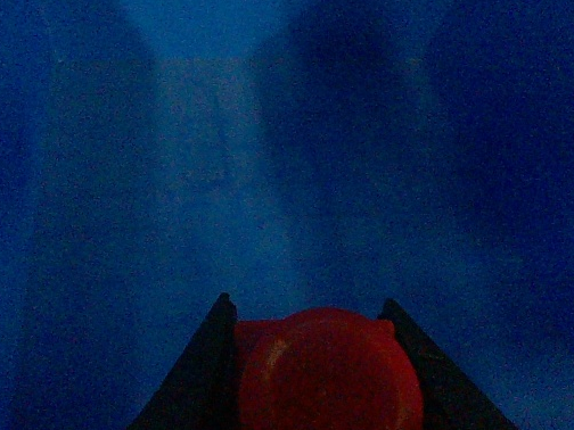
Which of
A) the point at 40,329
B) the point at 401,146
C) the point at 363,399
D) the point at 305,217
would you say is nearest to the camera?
the point at 363,399

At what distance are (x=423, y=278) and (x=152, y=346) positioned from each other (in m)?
0.17

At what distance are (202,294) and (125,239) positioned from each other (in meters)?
0.06

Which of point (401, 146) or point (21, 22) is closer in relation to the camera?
point (21, 22)

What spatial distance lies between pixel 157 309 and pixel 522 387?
0.21 metres

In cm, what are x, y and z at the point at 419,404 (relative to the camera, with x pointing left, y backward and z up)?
(-2.0, -7.2, -2.9)

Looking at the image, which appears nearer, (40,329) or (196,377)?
(196,377)

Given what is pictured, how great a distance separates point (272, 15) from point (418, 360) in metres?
0.31

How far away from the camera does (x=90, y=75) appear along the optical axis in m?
0.34

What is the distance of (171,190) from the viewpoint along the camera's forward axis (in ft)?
0.99

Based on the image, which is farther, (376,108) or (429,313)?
(376,108)

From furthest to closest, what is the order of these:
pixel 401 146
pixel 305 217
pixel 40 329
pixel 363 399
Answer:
pixel 401 146 → pixel 305 217 → pixel 40 329 → pixel 363 399

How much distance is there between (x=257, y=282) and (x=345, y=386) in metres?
0.21

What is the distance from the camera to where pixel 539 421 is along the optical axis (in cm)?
25.8

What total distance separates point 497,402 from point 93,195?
0.882 ft

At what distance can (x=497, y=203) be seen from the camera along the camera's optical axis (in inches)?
13.16

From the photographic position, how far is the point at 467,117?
354mm

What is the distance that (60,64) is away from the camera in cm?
33.7

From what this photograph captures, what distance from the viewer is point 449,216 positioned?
1.039ft

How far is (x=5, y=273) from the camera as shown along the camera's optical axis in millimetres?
220

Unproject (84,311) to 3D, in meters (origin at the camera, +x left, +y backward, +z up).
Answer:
(0.113, -0.249, -0.054)

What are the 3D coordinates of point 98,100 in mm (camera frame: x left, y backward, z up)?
(140, -329, 85)

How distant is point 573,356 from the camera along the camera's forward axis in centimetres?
28.1
